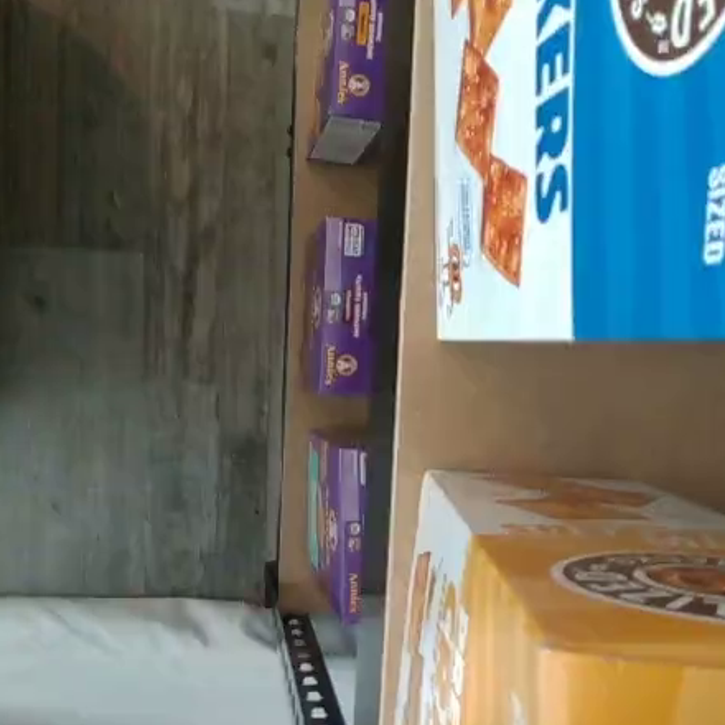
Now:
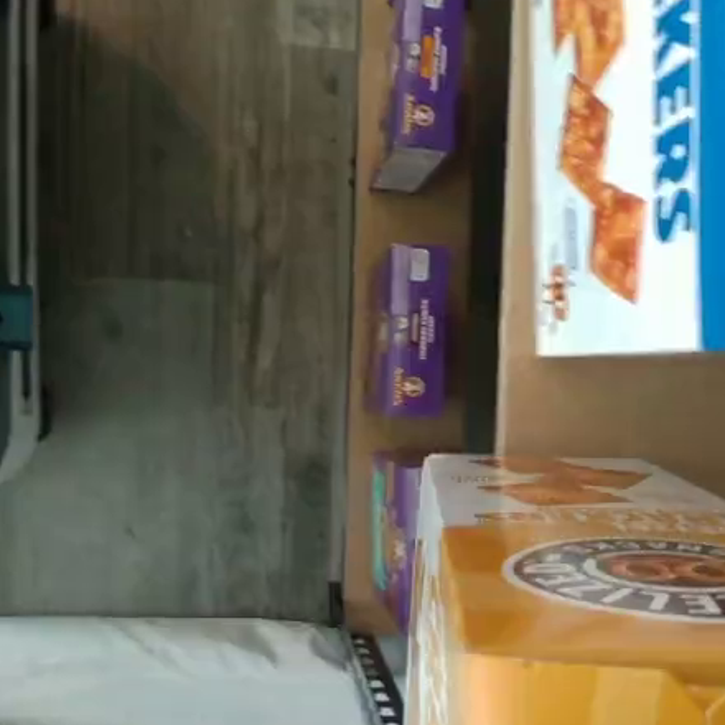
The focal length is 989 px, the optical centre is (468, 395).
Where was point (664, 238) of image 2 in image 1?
[544, 217]
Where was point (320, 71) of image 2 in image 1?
[258, 37]
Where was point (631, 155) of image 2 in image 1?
[516, 127]
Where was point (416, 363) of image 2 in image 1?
[348, 341]
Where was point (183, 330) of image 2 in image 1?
[113, 302]
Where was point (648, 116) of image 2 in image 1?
[531, 85]
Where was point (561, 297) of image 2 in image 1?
[456, 278]
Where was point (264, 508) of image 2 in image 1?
[197, 486]
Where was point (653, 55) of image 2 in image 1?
[536, 18]
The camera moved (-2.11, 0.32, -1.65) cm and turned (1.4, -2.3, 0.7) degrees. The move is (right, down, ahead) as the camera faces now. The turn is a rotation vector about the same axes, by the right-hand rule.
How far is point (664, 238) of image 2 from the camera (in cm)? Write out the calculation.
In image 1: (544, 217)
Lens distortion: small
Without the rotation = (544, 217) rotated by (-1.4, 2.3, -0.7) degrees = (582, 240)
Shift in x = 582 − 664 = -82 px
Pixels from centre = 582 − 468 = 114 px
Depth = (focal length × move right − pixels from centre × move ahead) / shift = (989 × (-2.11) − 114 × (-1.65)) / (-82) = (-2086.79 − (-188.1)) / (-82) = -1898.69 / (-82) = 23.2 cm
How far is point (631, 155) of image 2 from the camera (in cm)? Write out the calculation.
In image 1: (516, 127)
Lens distortion: small
Without the rotation = (516, 127) rotated by (-1.4, 2.3, -0.7) degrees = (552, 151)
Shift in x = 552 − 631 = -79 px
Pixels from centre = 552 − 468 = 84 px
Depth = (focal length × move right − pixels from centre × move ahead) / shift = (989 × (-2.11) − 84 × (-1.65)) / (-79) = (-2086.79 − (-138.6)) / (-79) = -1948.19 / (-79) = 24.7 cm
